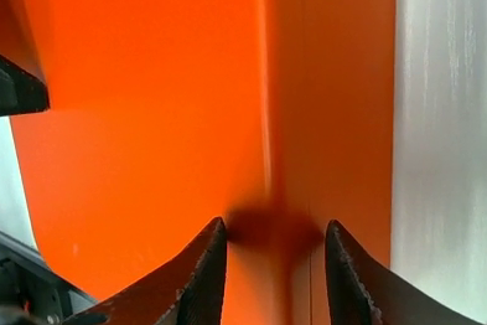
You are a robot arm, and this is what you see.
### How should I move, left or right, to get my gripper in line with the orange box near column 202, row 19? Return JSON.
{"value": "left"}

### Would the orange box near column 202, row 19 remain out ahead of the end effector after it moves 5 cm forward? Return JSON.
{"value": false}

